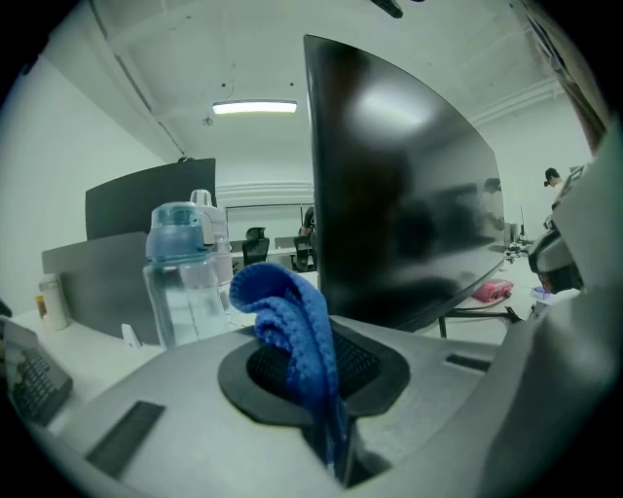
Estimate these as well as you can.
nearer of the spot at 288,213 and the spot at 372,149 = spot at 372,149
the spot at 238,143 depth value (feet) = 8.4
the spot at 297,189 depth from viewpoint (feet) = 9.8
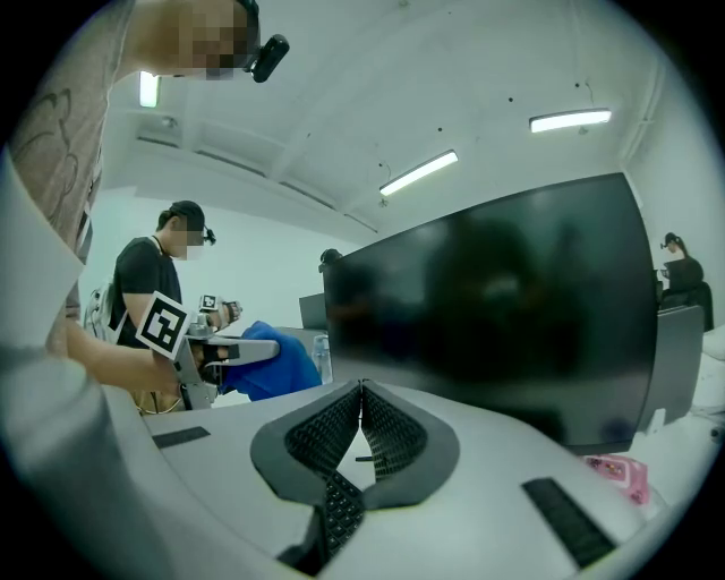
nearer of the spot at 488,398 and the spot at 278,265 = spot at 488,398
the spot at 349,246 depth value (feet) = 10.8
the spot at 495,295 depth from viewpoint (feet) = 0.6
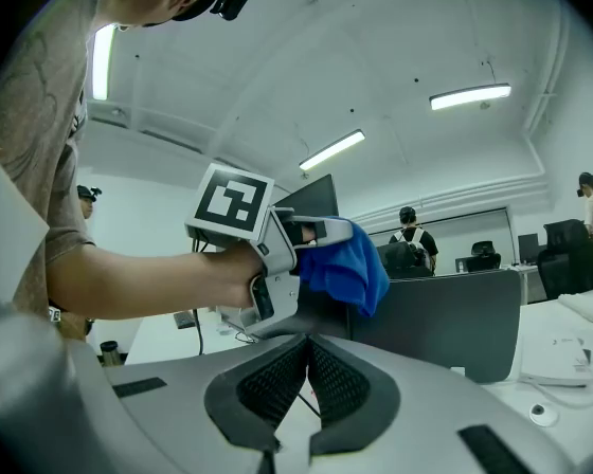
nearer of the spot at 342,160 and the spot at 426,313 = spot at 426,313
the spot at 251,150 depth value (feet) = 9.8
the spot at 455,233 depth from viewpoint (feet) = 7.2
